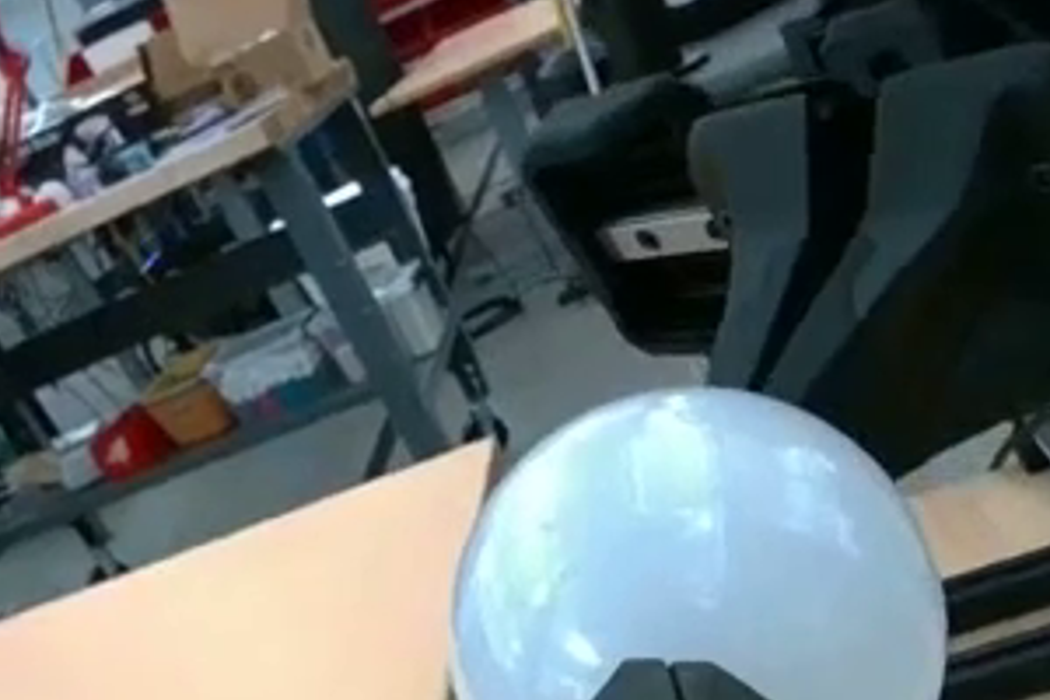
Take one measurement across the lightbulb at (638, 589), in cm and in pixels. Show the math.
Actual size ≈ 5.5 cm
Edges: (457, 595), (940, 581)
Size in pixels = √((940 - 457)² + (595 - 581)²) = 483 px
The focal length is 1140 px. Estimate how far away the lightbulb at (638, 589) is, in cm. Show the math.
Depth = focal length · actual size / size in pixels = 1140 · 5.5 / 483 = 13.0 cm
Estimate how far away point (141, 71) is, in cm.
213.8
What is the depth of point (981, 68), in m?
0.167
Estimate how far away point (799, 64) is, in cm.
21.7
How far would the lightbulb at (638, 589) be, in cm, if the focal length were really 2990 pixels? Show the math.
Depth = focal length · actual size / size in pixels = 2990 · 5.5 / 483 = 34.0 cm
